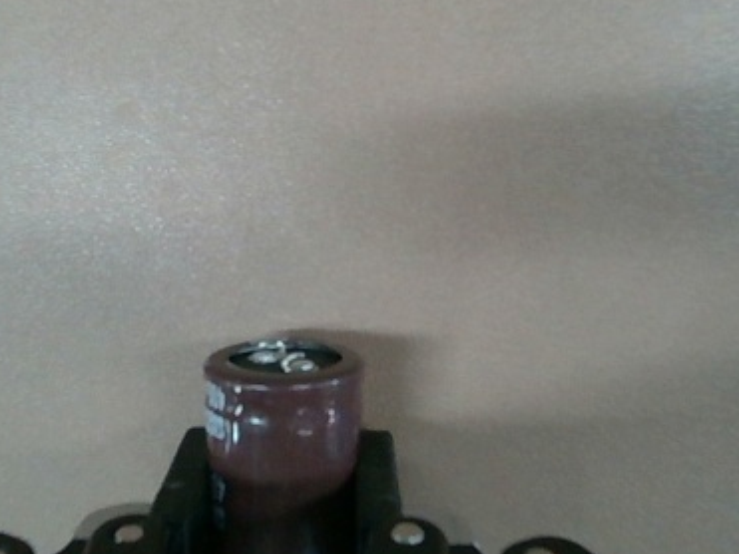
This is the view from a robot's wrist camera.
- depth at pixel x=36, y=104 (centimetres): 16.7
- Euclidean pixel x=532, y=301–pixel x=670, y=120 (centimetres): 4.6
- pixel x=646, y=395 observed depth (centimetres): 16.5
